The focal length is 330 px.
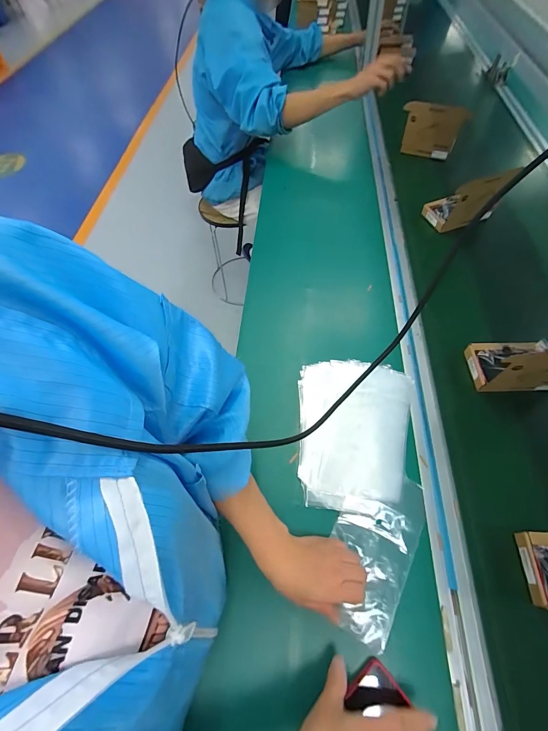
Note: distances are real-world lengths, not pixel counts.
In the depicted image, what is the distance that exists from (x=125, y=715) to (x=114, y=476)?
12.3 cm

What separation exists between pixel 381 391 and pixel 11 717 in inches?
20.29

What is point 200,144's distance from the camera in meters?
1.145

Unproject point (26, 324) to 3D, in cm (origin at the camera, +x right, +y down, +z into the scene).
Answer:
(-11.5, -1.9, 15.6)

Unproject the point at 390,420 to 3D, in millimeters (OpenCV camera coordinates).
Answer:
(183, 87, 526)

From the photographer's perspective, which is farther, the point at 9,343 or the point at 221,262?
the point at 221,262

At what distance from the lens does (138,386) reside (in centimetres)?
21.7

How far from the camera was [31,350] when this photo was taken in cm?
15.3

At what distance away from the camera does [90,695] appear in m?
0.146

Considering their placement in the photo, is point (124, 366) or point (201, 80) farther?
point (201, 80)

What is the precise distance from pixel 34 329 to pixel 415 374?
0.556 m

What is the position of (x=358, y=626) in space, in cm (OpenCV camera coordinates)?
(10.1, 31.0, 39.8)

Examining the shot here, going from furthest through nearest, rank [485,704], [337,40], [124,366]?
[337,40] > [485,704] > [124,366]

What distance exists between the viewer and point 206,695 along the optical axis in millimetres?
408

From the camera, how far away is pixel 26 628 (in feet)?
0.474

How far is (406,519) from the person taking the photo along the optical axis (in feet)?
1.490

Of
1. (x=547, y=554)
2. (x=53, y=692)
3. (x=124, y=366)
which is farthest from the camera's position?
(x=547, y=554)

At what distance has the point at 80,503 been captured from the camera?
0.159 m

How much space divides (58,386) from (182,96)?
1422mm

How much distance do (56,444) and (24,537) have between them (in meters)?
0.044

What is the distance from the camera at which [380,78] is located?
32.91 inches

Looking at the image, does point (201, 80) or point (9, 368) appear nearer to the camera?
point (9, 368)
